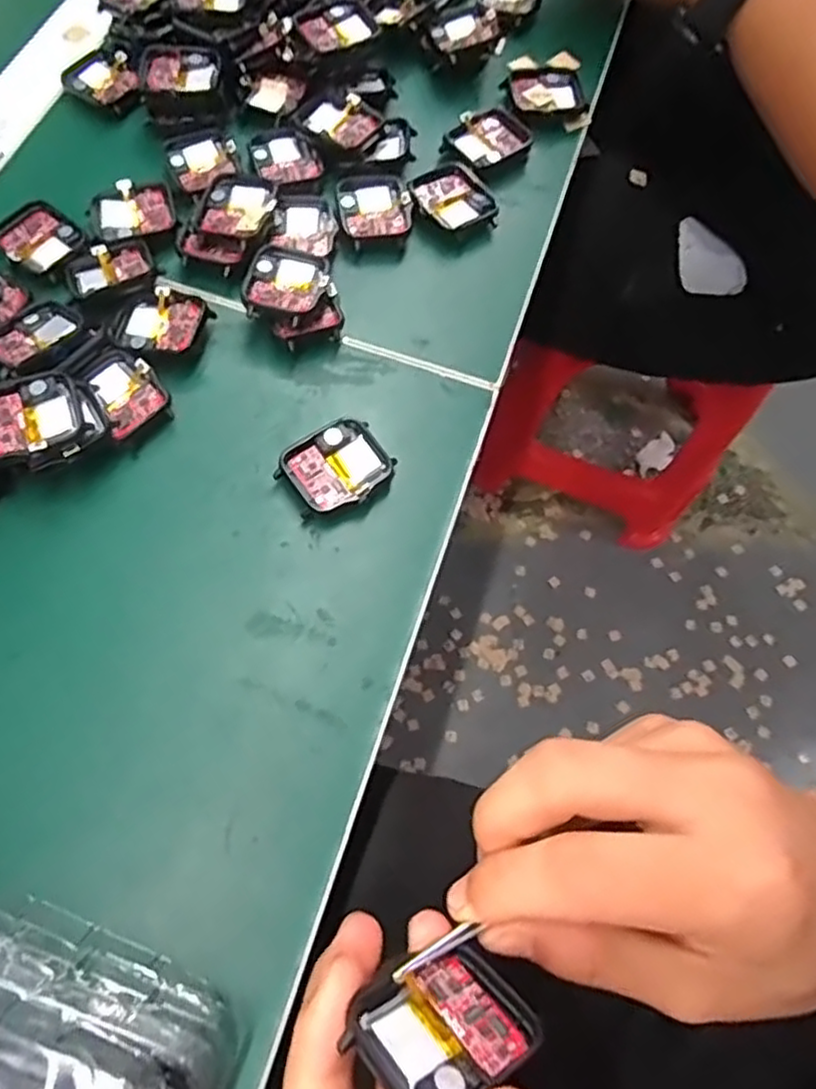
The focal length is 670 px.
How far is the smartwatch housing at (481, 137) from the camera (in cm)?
38.0
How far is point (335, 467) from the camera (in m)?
0.293
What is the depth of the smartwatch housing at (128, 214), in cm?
35.2
